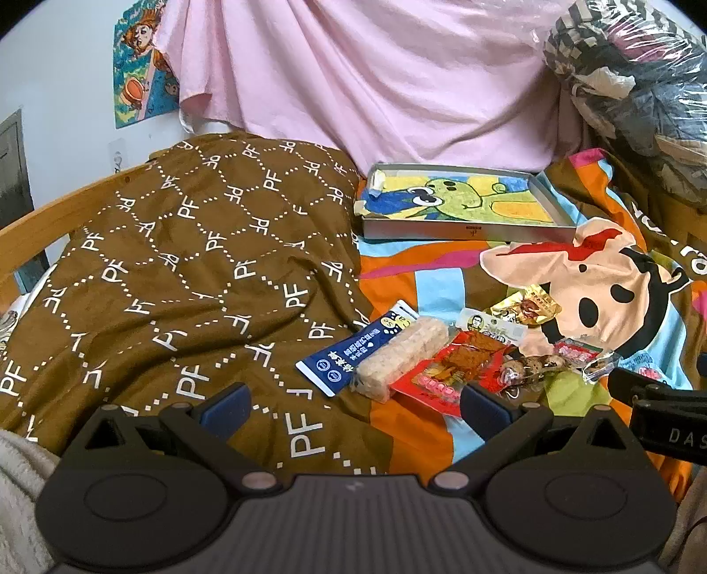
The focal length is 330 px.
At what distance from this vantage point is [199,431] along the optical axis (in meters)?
0.077

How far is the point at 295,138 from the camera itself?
59.4cm

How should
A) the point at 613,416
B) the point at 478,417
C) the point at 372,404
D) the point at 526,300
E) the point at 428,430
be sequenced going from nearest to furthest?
the point at 613,416
the point at 478,417
the point at 428,430
the point at 372,404
the point at 526,300

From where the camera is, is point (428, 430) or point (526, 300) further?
point (526, 300)

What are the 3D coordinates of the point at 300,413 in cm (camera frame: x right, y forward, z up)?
(-3.9, 21.9, -7.5)

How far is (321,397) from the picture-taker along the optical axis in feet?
0.912

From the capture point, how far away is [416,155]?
24.61 inches

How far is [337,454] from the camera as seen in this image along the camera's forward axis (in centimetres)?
19.5

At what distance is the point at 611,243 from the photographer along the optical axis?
0.397 meters

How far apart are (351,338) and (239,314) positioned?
115 mm

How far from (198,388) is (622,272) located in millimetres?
540

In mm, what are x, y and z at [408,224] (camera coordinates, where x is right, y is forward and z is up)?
(76, 461, 119)

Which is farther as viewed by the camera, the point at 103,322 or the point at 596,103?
the point at 596,103

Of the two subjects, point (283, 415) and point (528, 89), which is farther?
point (528, 89)

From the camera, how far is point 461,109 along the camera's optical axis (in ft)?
1.897

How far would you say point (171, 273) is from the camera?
322 mm

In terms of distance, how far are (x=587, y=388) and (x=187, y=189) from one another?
0.556 m

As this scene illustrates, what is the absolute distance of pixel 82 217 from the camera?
1.180 ft

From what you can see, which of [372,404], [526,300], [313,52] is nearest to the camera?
[372,404]

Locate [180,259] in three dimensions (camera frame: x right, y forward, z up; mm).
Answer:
(-210, 353, 56)

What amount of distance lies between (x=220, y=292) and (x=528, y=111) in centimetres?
75.3

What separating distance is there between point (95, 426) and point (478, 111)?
762mm

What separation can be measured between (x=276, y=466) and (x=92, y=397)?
0.513ft
